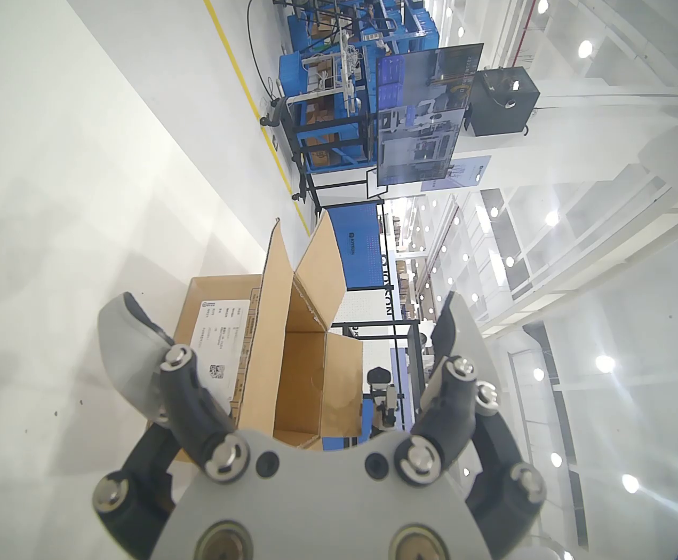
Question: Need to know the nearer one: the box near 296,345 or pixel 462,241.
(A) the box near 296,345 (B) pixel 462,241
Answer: (A)

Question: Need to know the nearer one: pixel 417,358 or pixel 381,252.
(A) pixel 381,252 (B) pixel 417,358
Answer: (B)

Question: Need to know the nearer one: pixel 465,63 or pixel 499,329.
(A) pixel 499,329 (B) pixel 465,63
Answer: (B)

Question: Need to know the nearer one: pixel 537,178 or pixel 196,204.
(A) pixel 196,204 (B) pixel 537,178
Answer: (A)

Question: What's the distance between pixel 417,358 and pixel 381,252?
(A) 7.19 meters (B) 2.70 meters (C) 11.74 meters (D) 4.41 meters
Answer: (B)

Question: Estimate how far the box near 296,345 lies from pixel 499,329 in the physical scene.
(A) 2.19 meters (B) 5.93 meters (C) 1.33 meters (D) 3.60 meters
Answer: (B)

